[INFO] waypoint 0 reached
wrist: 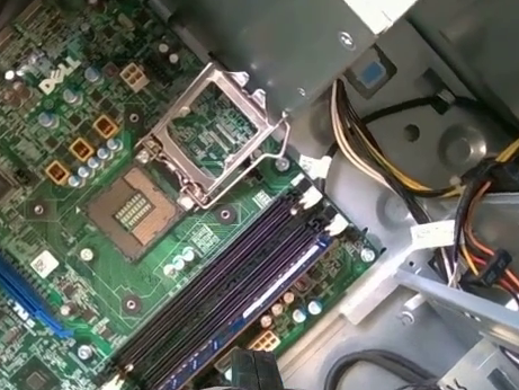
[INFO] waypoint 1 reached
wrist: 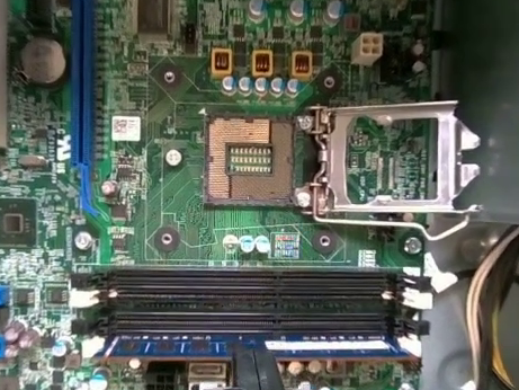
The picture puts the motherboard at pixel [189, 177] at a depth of 208 millimetres.
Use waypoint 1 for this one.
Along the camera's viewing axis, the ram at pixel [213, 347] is 189 millimetres out.
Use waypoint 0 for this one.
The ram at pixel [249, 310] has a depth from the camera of 230 millimetres.
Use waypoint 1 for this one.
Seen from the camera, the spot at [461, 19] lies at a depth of 218 millimetres.
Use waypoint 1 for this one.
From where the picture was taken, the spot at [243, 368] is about 144 millimetres away.
